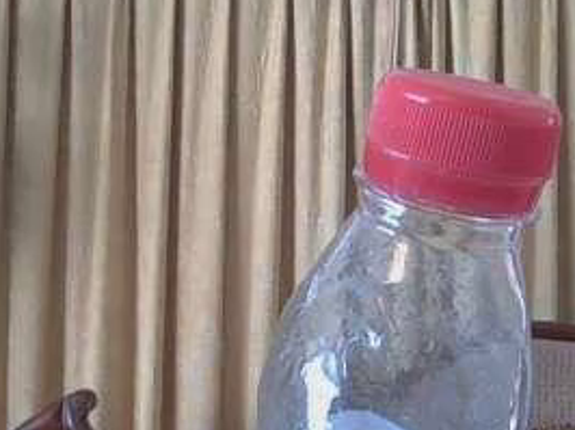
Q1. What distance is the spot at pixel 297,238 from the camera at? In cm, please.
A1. about 250.6 cm

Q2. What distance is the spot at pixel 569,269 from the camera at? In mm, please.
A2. about 2440 mm

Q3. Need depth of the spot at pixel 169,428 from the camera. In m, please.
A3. about 2.476 m

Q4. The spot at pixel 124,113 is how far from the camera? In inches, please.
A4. about 103.5 in

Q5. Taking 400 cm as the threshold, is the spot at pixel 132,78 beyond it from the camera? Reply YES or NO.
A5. NO

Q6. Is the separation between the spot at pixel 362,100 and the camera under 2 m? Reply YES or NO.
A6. NO

